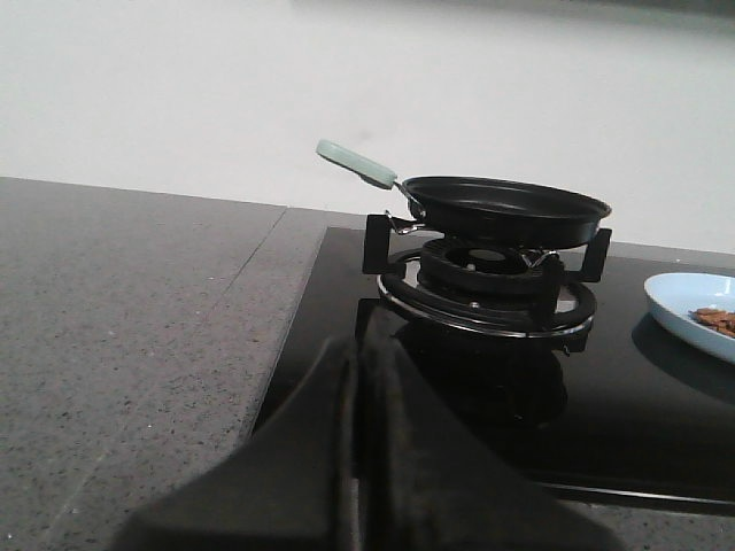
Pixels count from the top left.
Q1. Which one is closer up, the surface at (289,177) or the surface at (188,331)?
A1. the surface at (188,331)

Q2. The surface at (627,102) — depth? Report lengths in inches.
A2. 27.4 inches

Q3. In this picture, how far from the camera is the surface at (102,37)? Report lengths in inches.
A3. 26.9 inches

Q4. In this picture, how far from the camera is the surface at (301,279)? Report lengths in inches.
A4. 19.2 inches

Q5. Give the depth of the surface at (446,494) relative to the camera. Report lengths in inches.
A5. 2.5 inches

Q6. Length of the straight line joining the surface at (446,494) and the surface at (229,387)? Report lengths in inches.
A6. 10.5 inches

